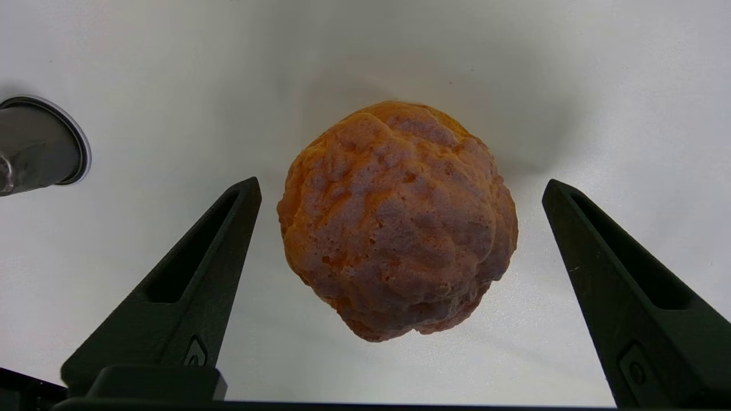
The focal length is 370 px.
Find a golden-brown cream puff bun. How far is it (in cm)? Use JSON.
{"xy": [397, 219], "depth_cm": 8.5}
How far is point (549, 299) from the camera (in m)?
0.162
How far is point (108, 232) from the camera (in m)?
0.163
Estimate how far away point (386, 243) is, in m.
0.085
